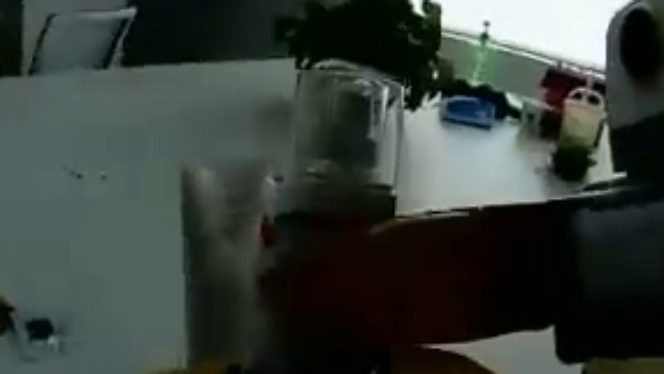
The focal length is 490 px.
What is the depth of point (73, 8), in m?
2.708
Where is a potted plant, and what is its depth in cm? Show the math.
Pixel: (372, 31)
Opposite edges: (305, 2), (440, 53)
Span in the image = sqrt((440 - 305)^2 + (53 - 2)^2) = 144 px
Real span ≈ 30.9 cm
Depth = focal length * real span / span in the image = 490 * 30.9 / 144 = 105.1 cm
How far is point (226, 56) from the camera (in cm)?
332.3
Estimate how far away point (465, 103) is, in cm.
124.6
